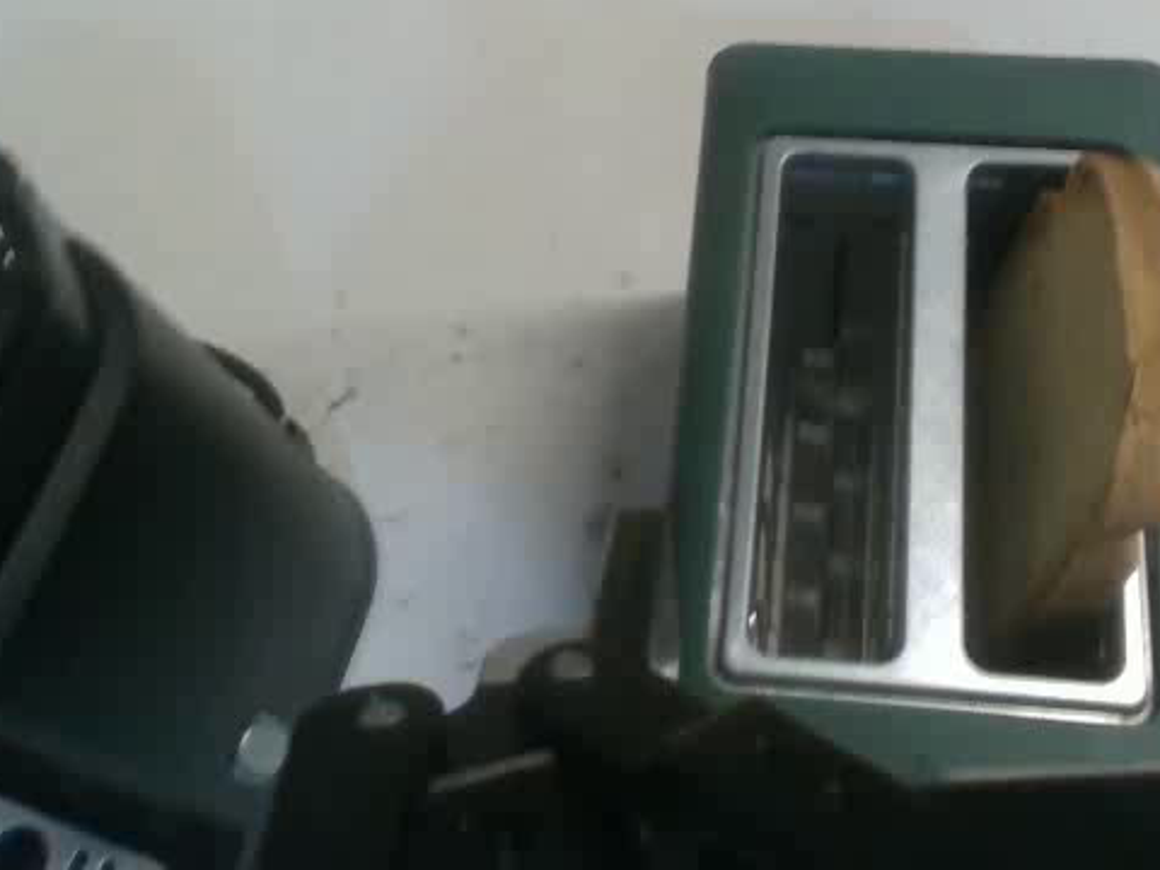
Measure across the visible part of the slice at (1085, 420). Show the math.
True size: about 10.6 cm
Edges: (1082, 618), (1090, 154)
Apparent size = sqrt((1090 - 1082)^2 + (618 - 154)^2) = 464 px
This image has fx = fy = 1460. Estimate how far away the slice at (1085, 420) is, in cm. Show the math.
Depth = focal length * true size / apparent size = 1460 * 10.6 / 464 = 33.4 cm
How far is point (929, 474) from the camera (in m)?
0.341
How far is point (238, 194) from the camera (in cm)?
56.2
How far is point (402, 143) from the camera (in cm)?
57.0
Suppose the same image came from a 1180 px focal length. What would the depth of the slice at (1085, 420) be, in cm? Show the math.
Depth = focal length * true size / apparent size = 1180 * 10.6 / 464 = 27.0 cm
